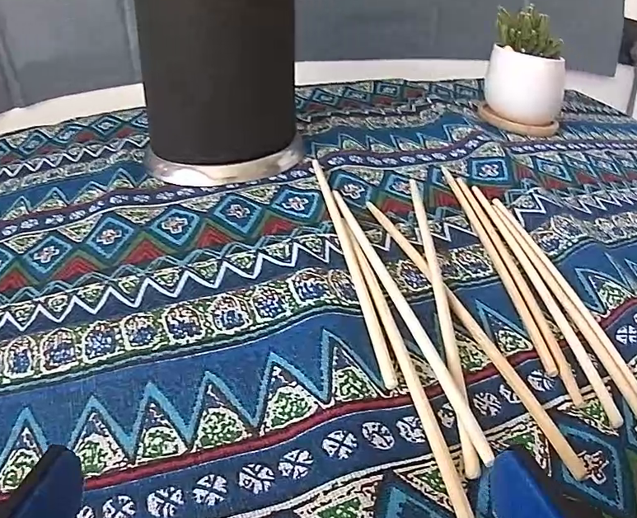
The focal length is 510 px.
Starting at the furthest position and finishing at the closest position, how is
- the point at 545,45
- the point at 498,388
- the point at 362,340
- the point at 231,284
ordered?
the point at 545,45 → the point at 231,284 → the point at 362,340 → the point at 498,388

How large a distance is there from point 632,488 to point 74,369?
215 mm

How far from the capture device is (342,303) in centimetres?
22.0

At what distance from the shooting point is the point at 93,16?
493 mm

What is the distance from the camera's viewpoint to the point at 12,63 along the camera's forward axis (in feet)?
1.589

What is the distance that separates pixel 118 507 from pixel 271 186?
8.86 inches

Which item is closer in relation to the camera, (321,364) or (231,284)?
(321,364)

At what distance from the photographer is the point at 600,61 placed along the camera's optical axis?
73.9 centimetres

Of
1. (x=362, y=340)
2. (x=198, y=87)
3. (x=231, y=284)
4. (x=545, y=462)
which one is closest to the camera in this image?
(x=545, y=462)

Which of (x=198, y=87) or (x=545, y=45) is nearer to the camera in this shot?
(x=198, y=87)

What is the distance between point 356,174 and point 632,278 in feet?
0.601

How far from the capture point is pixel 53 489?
0.085 m

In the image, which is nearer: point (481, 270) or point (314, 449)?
point (314, 449)

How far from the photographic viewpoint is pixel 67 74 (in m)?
0.518

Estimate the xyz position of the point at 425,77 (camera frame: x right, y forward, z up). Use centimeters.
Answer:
(15.0, 66.8, 25.4)

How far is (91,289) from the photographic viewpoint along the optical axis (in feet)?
0.741

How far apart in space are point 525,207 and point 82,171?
0.309 meters

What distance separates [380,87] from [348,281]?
1.159 feet

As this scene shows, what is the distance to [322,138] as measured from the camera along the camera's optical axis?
39.0 centimetres

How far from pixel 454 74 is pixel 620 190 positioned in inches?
15.38

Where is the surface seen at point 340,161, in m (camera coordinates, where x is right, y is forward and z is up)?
(0.016, 0.345, 0.067)

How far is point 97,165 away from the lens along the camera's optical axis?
359 mm

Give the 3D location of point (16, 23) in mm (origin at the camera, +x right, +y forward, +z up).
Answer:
(-336, 461, 279)
